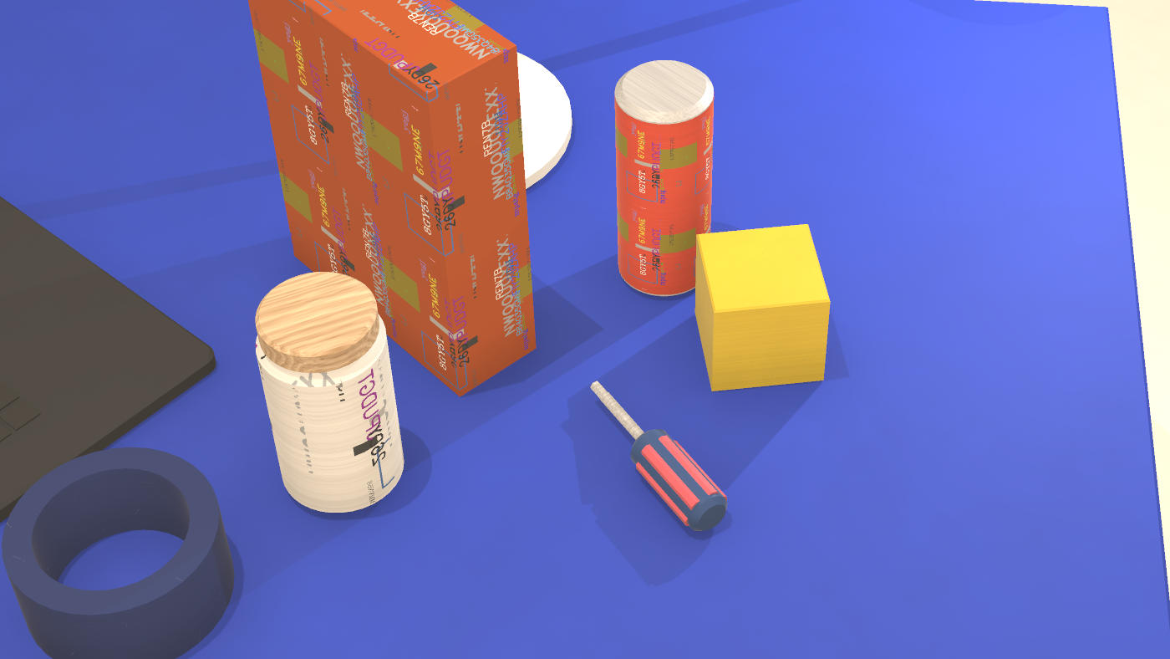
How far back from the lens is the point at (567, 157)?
approximately 1206 mm
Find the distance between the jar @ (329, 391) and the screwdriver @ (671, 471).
approximately 180 mm
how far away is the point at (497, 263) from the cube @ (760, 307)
approximately 140 mm
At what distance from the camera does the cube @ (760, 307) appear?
approximately 1020 mm
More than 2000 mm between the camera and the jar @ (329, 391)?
no
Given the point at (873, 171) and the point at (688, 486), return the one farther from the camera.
the point at (873, 171)
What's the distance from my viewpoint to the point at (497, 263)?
approximately 1022 mm
